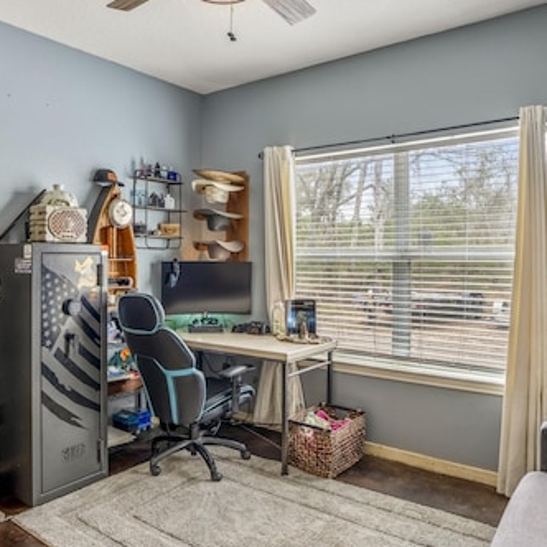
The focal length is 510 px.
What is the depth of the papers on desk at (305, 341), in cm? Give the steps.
Endpoints: (275, 339), (336, 342)
Real size ≈ 39.3 cm
Apparent size = √((336 - 275)² + (342 - 339)²) = 61 px
Depth = focal length × real size / apparent size = 510 × 39.3 / 61 = 328.6 cm
